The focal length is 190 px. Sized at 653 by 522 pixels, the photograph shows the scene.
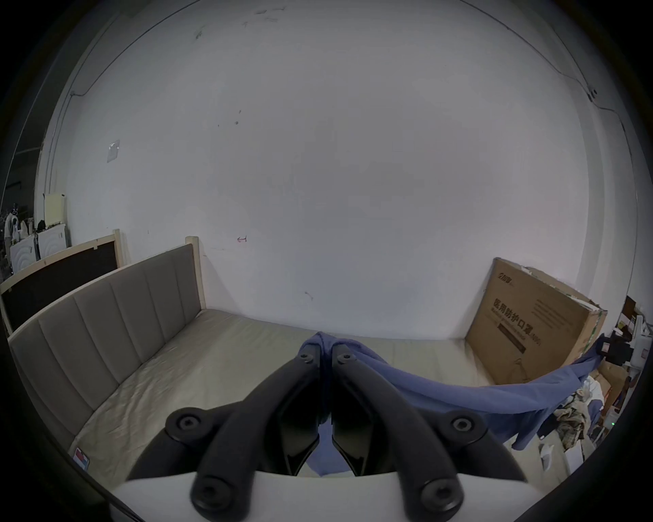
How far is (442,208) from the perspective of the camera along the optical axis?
28.00 inches

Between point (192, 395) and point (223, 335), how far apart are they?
339 millimetres

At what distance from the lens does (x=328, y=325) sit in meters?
0.915

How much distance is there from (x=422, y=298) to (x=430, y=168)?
591 millimetres

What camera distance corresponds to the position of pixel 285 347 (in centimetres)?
74.7

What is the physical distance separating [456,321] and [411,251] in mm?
501

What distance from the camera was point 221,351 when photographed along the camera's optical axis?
2.114 ft

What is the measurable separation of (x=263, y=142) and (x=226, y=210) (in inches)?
13.58

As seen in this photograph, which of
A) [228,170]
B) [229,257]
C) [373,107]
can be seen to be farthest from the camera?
[229,257]

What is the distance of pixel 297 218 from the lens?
78.1 centimetres

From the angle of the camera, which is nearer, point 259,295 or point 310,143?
point 310,143

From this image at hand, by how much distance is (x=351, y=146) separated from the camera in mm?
680

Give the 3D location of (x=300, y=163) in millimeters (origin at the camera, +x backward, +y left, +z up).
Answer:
(-716, 110, 399)

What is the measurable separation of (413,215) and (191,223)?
3.468ft

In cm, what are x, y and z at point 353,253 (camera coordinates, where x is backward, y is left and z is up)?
(-80.3, -10.9, 3.3)

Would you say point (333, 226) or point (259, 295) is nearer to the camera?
point (333, 226)

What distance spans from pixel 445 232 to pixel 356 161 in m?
0.487

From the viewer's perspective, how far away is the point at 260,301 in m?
0.910

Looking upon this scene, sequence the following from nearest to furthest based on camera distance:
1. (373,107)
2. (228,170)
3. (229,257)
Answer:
1. (373,107)
2. (228,170)
3. (229,257)

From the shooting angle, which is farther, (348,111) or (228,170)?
(228,170)

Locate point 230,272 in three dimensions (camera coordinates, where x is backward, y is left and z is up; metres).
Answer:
(-0.880, 0.479, -0.052)

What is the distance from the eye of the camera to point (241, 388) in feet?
1.658

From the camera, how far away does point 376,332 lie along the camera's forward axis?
2.962 feet
